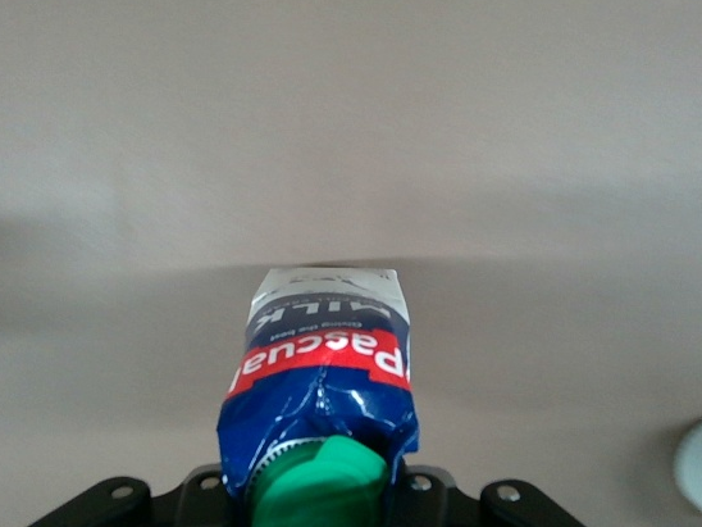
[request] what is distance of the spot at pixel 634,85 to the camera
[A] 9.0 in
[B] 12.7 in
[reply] B
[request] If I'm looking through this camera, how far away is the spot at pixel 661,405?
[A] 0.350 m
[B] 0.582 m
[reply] A
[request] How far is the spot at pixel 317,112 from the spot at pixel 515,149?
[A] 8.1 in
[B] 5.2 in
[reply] B
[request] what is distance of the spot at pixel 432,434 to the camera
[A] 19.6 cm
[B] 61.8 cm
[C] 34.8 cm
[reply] C
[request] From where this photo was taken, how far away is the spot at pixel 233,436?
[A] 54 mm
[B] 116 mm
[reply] B
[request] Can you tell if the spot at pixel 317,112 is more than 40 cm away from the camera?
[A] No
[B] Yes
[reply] A
